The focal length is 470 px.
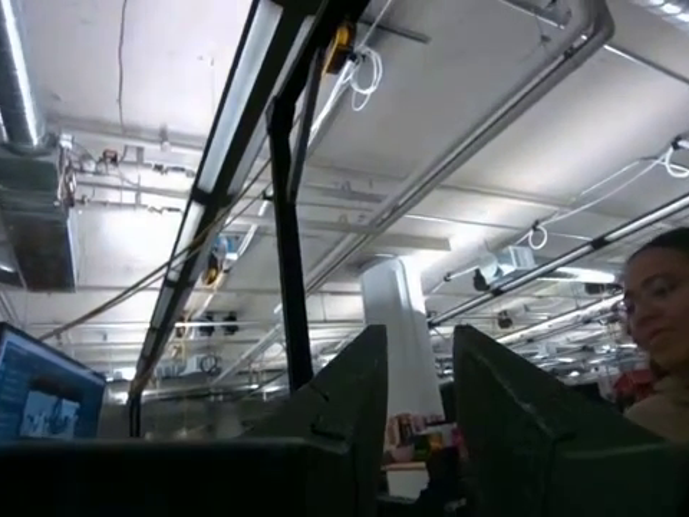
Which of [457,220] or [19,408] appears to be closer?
[19,408]

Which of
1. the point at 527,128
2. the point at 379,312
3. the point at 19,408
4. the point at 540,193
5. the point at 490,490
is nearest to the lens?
the point at 490,490

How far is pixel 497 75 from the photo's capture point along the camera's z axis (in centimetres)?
226.2

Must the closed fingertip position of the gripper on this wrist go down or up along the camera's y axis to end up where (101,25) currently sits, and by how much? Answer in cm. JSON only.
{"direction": "up", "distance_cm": 92.0}

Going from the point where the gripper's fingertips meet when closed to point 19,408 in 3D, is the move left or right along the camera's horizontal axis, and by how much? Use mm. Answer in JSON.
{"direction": "left", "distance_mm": 641}

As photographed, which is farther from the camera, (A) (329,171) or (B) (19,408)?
(A) (329,171)

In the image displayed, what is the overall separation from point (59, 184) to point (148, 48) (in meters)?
0.81

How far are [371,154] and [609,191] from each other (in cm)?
181.1

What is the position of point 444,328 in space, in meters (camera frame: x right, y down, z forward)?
(1.009, 0.700, 4.613)

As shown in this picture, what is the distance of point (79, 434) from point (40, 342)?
0.34 metres

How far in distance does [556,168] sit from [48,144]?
2.82 meters

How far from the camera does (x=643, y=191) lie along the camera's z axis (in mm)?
3234

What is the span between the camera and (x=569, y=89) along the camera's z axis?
231.7 centimetres

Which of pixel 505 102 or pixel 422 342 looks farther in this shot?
pixel 422 342

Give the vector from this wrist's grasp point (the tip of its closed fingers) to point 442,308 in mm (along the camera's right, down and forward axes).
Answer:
(974, 477, 4499)

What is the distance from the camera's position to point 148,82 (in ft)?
6.97

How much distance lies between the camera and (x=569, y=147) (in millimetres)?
2752

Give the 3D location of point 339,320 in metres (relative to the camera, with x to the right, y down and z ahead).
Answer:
(-0.039, 0.603, 4.506)

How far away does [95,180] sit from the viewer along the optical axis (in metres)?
2.65

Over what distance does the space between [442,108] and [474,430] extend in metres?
2.56

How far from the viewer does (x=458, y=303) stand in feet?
15.06

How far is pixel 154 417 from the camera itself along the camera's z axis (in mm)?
4199

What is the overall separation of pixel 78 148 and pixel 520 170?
2526mm

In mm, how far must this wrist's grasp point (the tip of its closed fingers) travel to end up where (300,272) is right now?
775

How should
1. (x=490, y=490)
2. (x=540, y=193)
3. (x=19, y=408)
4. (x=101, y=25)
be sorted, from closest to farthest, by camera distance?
(x=490, y=490)
(x=19, y=408)
(x=101, y=25)
(x=540, y=193)

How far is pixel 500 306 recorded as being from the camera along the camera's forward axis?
4.55 m

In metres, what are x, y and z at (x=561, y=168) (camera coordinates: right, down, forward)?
(1.429, -0.589, 2.952)
